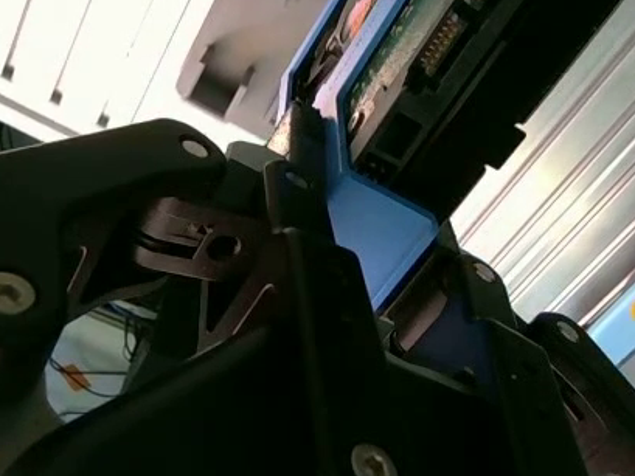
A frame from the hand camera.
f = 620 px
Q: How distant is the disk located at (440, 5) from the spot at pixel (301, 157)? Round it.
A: Best guess: 0.04 meters.
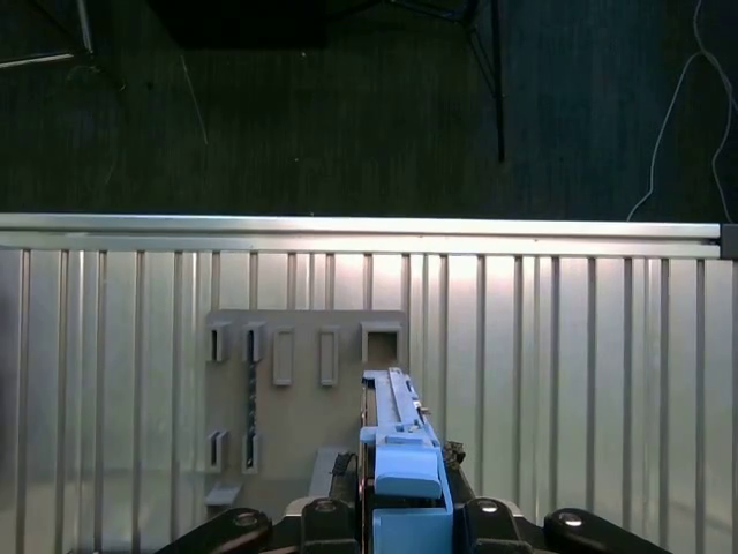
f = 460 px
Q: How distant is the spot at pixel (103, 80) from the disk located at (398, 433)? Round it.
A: Best guess: 1.52 meters.
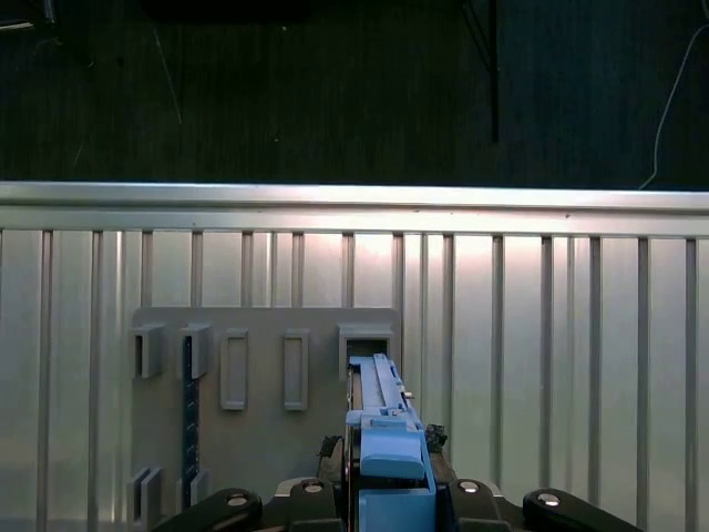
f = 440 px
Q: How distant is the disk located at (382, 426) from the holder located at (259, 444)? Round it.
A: Best guess: 0.23 meters.
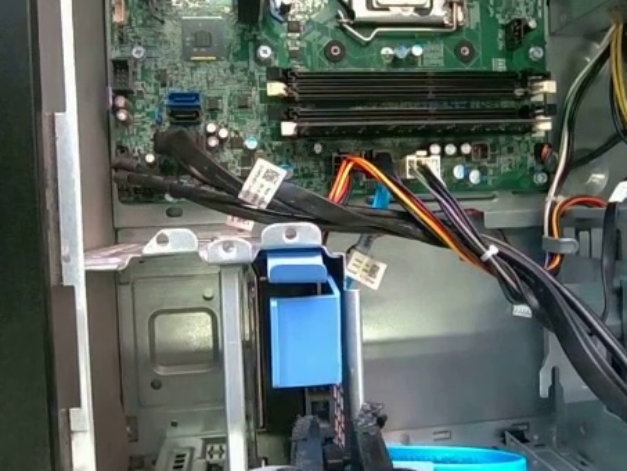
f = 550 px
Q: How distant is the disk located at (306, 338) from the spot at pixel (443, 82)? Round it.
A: Best guess: 0.20 meters.
